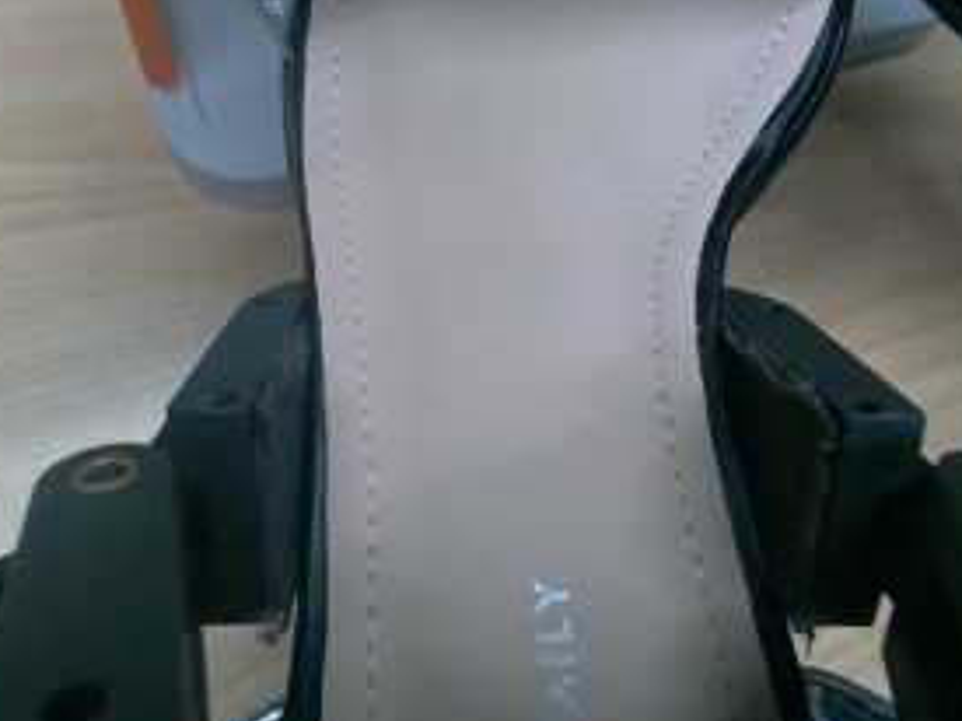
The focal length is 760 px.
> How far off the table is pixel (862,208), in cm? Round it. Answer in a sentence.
Pixel (862,208) is 0 cm above the table.
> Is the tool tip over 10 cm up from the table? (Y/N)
N
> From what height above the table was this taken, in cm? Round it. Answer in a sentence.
The camera is 17 cm above the table.
